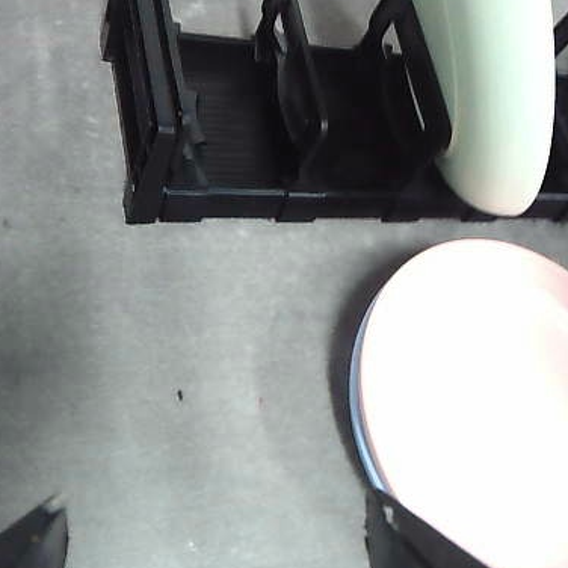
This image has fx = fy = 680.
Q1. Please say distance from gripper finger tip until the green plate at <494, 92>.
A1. approximately 25.6 centimetres

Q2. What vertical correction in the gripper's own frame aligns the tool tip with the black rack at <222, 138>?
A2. up by 4.7 centimetres

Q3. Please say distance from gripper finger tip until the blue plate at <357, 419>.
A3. approximately 23.0 centimetres

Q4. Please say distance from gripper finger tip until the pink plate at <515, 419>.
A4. approximately 31.6 centimetres

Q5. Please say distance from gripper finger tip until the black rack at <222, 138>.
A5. approximately 30.5 centimetres

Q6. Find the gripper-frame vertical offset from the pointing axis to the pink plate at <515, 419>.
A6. down by 10.3 centimetres

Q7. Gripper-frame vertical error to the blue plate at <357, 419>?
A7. down by 8.1 centimetres

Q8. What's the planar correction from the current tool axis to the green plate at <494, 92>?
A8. right by 11.9 centimetres, then up by 7.1 centimetres

